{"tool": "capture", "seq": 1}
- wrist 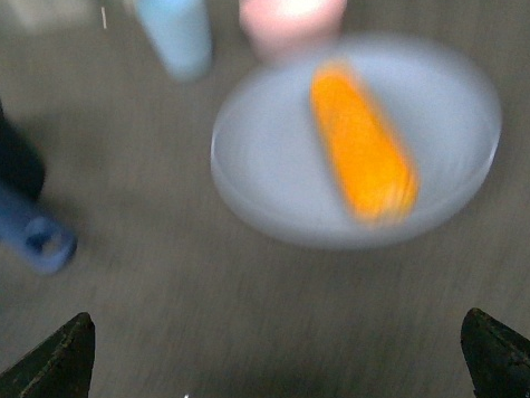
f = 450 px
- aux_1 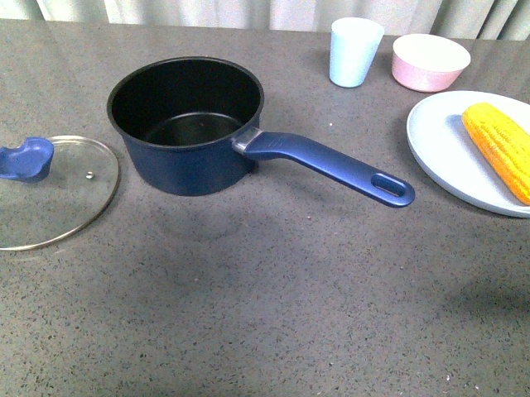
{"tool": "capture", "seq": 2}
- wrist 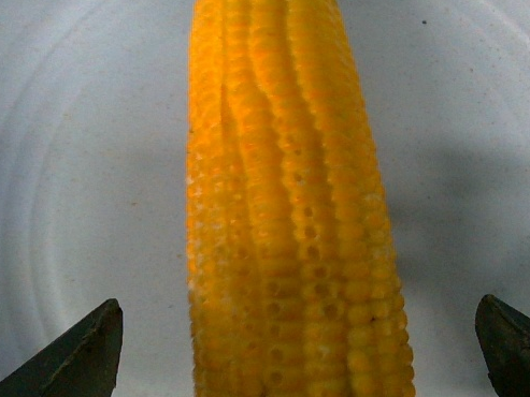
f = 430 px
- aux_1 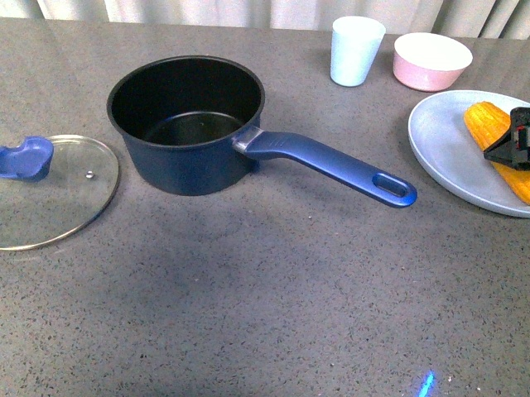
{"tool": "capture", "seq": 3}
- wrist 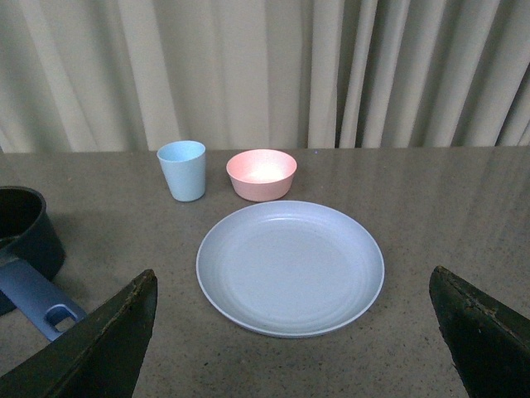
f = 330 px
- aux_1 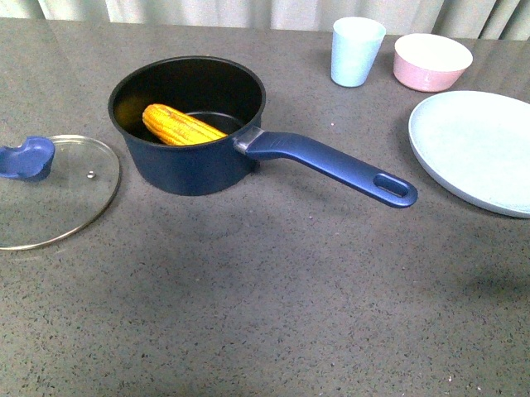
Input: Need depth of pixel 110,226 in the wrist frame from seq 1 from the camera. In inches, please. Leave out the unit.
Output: 14.8
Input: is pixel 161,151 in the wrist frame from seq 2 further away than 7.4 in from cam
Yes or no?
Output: No
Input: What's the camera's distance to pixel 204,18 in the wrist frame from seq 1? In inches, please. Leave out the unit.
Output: 19.0
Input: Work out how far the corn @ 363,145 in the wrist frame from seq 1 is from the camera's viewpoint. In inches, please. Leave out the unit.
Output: 12.6
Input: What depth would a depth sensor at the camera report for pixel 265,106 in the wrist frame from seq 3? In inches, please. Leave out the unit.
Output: 25.8
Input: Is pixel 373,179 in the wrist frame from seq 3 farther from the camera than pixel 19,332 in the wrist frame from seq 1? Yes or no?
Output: Yes
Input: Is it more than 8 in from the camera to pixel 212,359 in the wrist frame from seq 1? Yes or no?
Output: Yes
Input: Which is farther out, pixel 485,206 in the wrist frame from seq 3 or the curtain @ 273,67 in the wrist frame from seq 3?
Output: curtain @ 273,67 in the wrist frame from seq 3
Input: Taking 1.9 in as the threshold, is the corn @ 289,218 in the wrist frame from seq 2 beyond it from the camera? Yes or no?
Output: Yes
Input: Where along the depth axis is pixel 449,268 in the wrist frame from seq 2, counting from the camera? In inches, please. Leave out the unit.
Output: 4.7
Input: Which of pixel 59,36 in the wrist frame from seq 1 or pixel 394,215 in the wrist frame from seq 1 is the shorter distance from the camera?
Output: pixel 394,215 in the wrist frame from seq 1
